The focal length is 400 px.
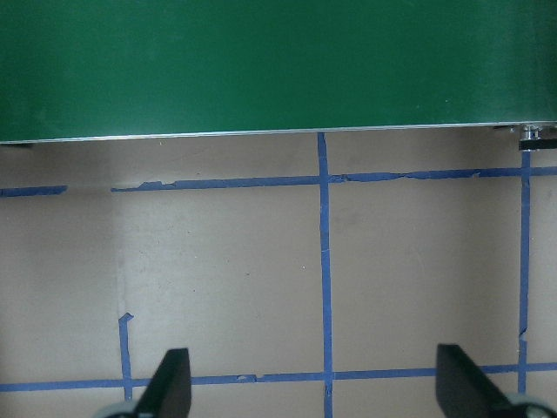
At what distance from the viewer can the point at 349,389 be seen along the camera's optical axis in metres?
0.495

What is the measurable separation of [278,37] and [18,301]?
16.95 inches

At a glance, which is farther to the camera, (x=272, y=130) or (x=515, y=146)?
(x=515, y=146)

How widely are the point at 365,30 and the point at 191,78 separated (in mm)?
172

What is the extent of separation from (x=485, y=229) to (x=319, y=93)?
0.864ft

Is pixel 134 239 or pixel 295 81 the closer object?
pixel 295 81

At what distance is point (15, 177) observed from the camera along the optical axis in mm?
471

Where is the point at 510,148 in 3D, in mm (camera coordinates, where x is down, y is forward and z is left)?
(-70, 471, -268)

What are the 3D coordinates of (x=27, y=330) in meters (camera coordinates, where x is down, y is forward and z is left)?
(0.148, 0.487, 0.309)

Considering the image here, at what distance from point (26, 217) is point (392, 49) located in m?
0.449

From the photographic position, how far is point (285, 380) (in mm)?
494

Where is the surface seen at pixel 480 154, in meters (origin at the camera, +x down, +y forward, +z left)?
(-0.063, 0.471, -0.233)

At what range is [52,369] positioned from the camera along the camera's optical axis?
0.491 metres

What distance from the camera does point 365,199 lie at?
475mm

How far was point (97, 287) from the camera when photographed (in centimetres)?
48.3

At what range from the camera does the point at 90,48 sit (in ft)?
1.250

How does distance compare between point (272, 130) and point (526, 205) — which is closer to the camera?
point (272, 130)

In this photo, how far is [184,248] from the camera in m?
0.479

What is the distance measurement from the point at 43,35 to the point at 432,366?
0.556m

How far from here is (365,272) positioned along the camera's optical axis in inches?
19.00

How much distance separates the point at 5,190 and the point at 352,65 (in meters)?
0.419
